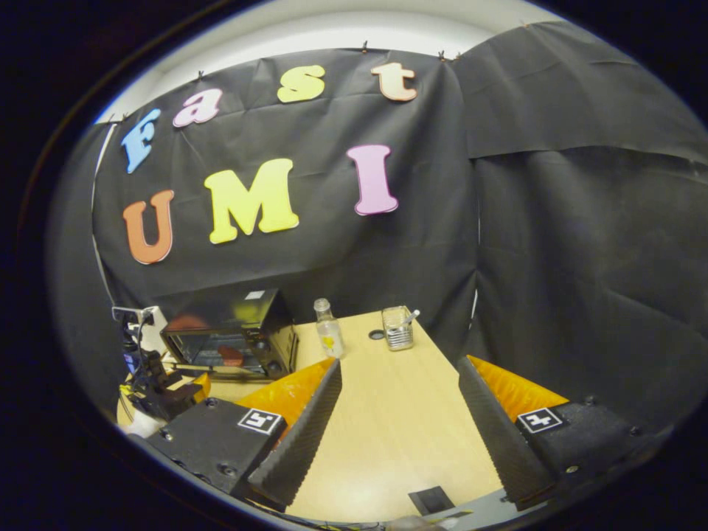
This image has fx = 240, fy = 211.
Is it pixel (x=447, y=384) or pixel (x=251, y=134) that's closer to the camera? Pixel (x=447, y=384).
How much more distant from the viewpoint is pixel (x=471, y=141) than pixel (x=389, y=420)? 40.0 centimeters.
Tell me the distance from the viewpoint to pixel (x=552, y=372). 51.8 centimeters.
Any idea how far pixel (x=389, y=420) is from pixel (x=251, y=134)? 108.4 centimeters.
